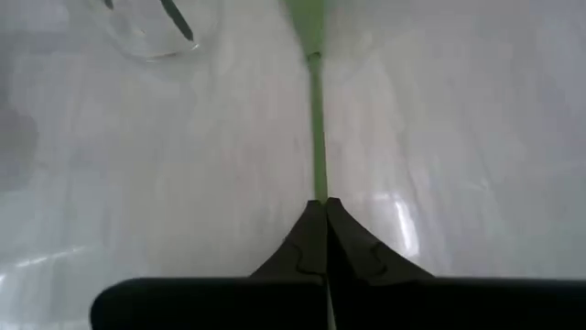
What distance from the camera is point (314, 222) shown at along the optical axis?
8.6cm

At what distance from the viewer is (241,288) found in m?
0.034

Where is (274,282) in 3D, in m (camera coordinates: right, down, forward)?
(-0.003, 0.014, 0.035)

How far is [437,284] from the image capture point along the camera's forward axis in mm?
36

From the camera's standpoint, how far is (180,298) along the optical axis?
3.4 centimetres

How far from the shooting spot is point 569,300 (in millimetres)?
34

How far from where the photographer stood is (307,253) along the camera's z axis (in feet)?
0.220

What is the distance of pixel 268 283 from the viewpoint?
34 mm

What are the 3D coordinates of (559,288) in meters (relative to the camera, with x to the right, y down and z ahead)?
(0.031, 0.014, 0.035)

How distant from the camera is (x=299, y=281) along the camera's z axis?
3.5 cm

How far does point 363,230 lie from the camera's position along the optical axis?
81mm

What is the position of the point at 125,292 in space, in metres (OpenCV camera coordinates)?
(-0.020, 0.015, 0.034)
